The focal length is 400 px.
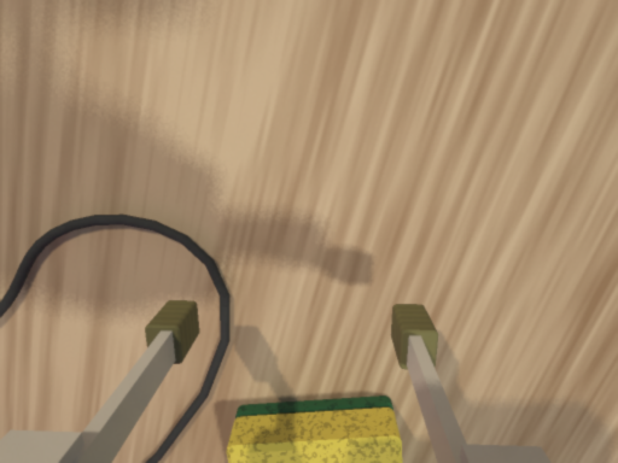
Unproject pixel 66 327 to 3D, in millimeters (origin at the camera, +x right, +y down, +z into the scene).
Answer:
(-99, 39, 162)

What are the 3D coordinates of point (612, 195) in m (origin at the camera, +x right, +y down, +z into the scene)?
(0.108, -0.013, 0.140)

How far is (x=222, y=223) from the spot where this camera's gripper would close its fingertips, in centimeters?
4.7

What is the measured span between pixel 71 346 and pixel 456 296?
0.158m

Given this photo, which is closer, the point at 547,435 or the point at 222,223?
the point at 222,223

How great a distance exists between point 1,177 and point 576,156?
204mm

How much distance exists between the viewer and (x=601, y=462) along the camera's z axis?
17.7 cm

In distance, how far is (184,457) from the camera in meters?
0.182

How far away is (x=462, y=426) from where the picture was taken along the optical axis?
173 mm

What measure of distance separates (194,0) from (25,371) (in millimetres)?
164

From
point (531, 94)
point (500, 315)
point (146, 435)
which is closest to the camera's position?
point (531, 94)

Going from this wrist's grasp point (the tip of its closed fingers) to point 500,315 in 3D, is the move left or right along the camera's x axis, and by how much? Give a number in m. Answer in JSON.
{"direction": "right", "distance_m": 0.080}

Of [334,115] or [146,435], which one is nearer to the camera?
[334,115]

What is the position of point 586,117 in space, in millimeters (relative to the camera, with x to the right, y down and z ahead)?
(93, -38, 132)

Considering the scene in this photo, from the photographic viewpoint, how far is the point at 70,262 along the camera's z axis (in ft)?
0.502

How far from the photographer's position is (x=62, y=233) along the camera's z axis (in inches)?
5.73

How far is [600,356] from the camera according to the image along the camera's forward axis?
0.160 m

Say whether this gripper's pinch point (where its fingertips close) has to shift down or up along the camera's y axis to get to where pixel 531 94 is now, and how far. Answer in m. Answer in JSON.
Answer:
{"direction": "up", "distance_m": 0.073}

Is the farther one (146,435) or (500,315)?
(146,435)

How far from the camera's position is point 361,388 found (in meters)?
0.168

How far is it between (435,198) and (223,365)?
0.109 m

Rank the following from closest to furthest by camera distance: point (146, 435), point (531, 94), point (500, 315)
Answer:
point (531, 94), point (500, 315), point (146, 435)

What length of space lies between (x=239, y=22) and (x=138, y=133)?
5.1cm

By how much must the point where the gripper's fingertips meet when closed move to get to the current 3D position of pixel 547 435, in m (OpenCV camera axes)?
(0.109, 0.062, 0.049)

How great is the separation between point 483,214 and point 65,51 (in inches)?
6.02

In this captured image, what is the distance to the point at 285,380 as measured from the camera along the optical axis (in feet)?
0.549

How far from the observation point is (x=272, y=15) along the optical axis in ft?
0.410
